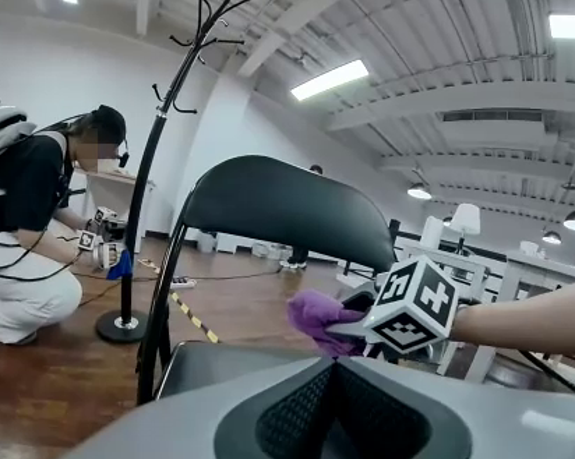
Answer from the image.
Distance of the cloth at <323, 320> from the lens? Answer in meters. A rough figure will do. Approximately 0.3 m.
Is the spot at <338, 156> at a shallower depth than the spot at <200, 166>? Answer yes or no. No.
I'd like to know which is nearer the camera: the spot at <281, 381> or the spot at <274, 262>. The spot at <281, 381>.
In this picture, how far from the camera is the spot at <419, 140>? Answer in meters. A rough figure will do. Approximately 3.5 m.
